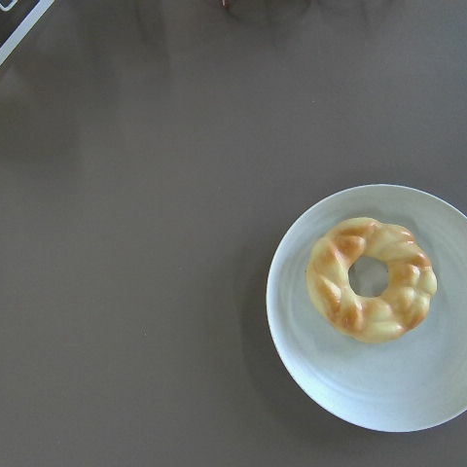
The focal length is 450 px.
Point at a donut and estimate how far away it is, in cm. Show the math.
Pixel: (380, 318)
Opposite edges: (334, 227), (406, 331)
Span in the image = sqrt((406 - 334)^2 + (331 - 227)^2) = 126 px
True span ≈ 10.0 cm
Depth = focal length * true span / span in the image = 450 * 10.0 / 126 = 35.7 cm
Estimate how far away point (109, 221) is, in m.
0.41
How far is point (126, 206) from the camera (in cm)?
41.3
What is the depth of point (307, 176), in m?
0.41
